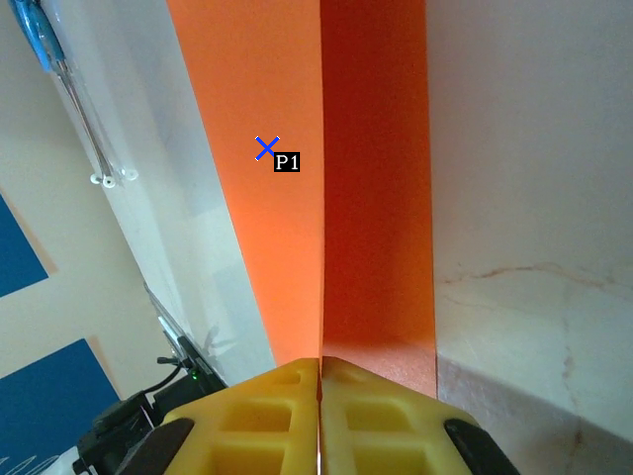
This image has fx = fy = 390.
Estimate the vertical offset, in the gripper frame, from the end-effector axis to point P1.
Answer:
0.047 m up
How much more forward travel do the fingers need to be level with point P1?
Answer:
Approx. 0.033 m
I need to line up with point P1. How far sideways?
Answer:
0.014 m left
